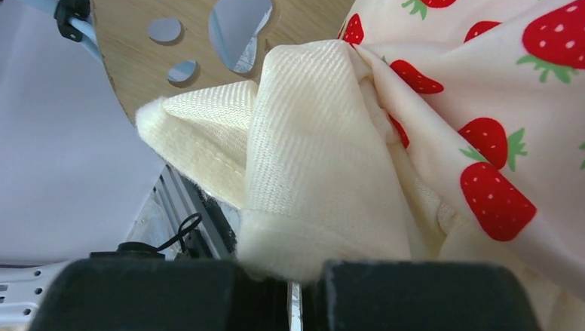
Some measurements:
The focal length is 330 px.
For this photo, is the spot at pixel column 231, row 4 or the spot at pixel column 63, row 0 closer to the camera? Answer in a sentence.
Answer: It looks like the spot at pixel column 63, row 0 is nearer.
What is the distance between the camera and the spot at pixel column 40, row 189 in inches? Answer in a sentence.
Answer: The spot at pixel column 40, row 189 sits about 22.2 inches away.
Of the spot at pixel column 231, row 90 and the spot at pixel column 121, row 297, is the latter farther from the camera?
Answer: Nope
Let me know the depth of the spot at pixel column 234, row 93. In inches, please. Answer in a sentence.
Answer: The spot at pixel column 234, row 93 sits about 4.3 inches away.
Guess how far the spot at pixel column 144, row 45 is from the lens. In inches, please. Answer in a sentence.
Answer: The spot at pixel column 144, row 45 sits about 6.2 inches away.
